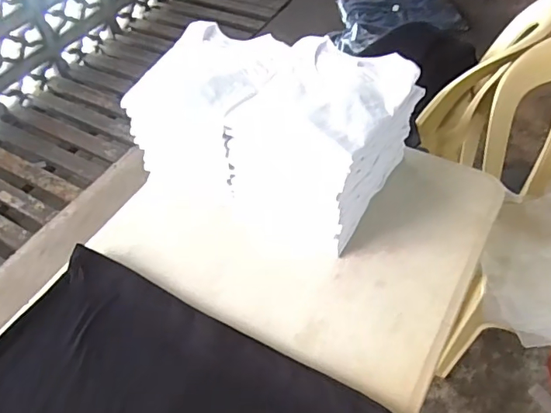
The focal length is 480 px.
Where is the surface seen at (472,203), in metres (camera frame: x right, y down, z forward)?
(0.342, -0.006, 0.839)

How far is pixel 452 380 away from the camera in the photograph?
1.46 meters

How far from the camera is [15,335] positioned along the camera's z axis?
0.75 meters

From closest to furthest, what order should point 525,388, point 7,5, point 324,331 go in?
point 324,331 < point 525,388 < point 7,5

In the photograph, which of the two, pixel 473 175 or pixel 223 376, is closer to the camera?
pixel 223 376

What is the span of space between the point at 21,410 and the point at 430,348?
0.58 metres

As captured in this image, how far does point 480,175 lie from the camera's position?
2.867 ft

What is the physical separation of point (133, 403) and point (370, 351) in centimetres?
33.9

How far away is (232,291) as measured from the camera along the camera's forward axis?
2.577 ft

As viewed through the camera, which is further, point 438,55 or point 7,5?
point 7,5

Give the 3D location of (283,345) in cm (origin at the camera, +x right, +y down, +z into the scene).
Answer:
(1.2, 20.4, 70.8)

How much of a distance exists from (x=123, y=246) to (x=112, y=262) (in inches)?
1.62

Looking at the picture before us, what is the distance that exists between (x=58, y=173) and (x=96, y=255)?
177.1cm

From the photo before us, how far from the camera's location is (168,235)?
34.57 inches

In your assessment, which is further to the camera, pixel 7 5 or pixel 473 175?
pixel 7 5

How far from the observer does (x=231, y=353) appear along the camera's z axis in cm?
69.3

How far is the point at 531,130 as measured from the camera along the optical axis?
210.8 cm

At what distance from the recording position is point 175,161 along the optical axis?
878mm

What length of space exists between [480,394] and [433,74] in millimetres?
992

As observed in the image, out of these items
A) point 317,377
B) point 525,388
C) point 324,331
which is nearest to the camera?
point 317,377

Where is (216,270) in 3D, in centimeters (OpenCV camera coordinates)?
(-10.1, 10.9, 82.0)

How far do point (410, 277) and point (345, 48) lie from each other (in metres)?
1.97

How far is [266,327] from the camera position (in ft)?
2.40
